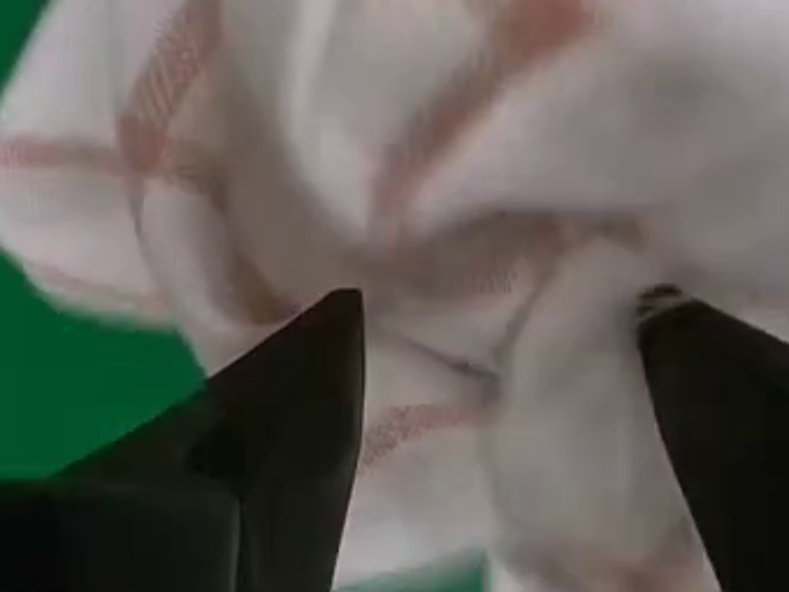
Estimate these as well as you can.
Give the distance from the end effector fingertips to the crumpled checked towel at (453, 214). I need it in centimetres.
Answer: 1.8 centimetres
